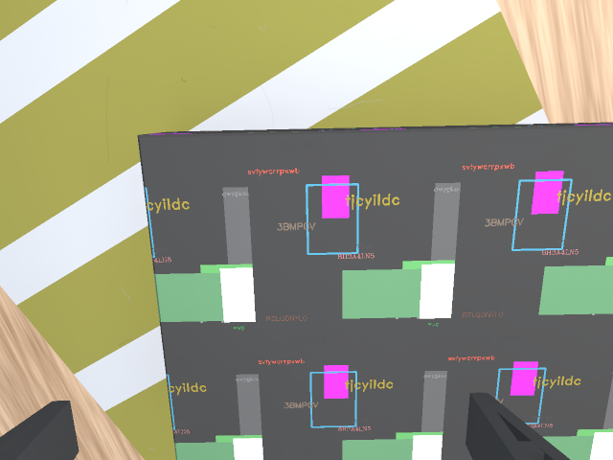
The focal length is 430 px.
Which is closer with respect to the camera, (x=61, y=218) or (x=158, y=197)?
(x=158, y=197)

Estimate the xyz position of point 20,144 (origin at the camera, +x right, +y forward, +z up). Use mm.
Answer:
(-104, 155, 31)

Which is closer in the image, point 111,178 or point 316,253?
point 316,253

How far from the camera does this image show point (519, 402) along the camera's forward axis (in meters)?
0.148

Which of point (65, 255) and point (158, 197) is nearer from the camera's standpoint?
point (158, 197)

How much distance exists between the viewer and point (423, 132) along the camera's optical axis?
0.408 feet

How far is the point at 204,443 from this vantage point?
0.152 metres

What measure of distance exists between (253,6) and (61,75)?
7.1 cm

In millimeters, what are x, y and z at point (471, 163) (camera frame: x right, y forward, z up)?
(49, 127, 20)

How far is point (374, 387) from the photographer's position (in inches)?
5.75

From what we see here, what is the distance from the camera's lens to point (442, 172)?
12.7 cm

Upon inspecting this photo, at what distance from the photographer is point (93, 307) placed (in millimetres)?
172

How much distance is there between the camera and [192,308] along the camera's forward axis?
139 mm

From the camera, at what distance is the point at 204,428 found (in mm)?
150

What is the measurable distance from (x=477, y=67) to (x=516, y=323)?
0.088 metres

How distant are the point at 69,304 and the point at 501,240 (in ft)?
0.534

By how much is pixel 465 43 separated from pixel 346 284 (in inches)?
3.63
